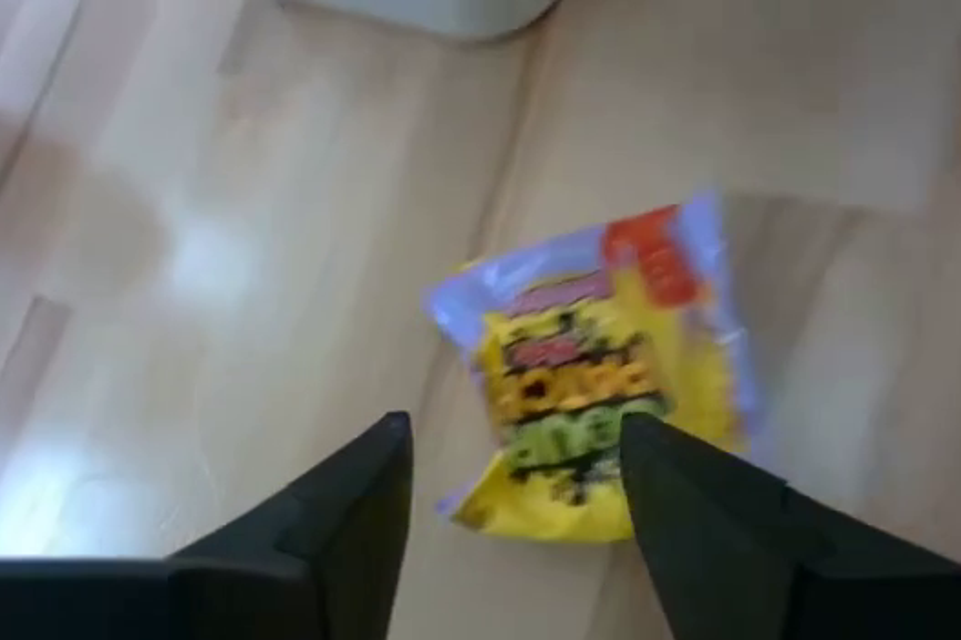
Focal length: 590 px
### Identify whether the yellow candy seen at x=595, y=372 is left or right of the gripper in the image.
right

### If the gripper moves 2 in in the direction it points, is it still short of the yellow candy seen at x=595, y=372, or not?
no

